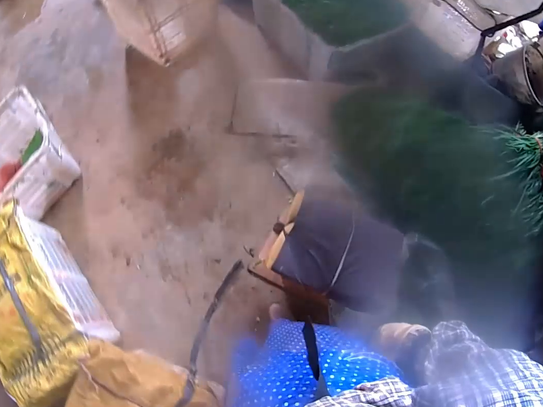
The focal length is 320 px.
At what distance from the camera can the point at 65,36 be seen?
1.454 metres

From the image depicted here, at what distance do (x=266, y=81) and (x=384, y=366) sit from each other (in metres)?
1.261

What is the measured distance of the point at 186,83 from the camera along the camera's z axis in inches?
54.72

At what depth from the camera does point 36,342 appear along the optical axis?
748 millimetres

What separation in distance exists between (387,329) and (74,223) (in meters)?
1.335

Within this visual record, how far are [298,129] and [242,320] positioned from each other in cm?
81.7

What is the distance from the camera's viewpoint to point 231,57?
1424mm

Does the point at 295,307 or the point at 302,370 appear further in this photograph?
the point at 295,307

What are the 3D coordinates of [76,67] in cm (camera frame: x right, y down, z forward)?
(-108.0, -78.6, 140.9)

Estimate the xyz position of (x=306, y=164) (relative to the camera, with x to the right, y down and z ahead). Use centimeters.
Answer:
(15.0, -16.5, 131.5)

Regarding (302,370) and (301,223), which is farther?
(301,223)

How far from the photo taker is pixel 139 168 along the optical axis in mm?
1288

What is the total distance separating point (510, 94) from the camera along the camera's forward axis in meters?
0.957

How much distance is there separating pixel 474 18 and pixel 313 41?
2.195 ft

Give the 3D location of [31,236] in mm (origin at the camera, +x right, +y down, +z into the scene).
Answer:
(-835, 114, 864)

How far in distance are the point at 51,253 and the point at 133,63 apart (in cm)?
104.7

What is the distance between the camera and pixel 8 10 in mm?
1582

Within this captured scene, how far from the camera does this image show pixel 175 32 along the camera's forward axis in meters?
1.423

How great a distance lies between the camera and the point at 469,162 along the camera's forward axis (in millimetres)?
885

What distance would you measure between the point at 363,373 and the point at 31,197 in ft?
4.426
